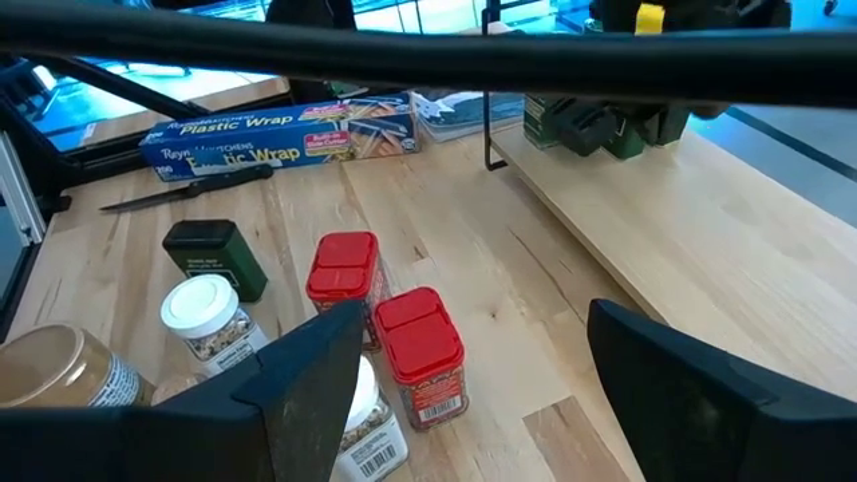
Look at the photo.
* **the white-lidded jar seen at (204, 315) side relative to gripper (left/right):** left
* **the white-lidded jar seen at (204, 315) forward separation from the fingertips along the approach axis:** 14.3 centimetres
